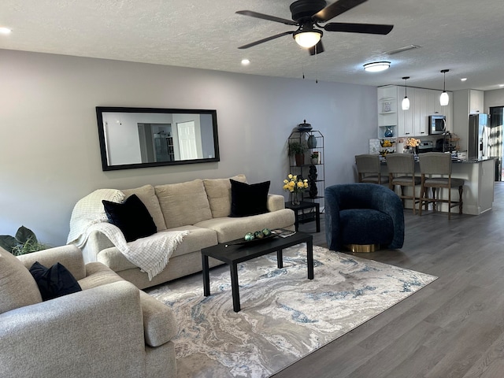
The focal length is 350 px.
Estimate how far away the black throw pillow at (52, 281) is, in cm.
206.4
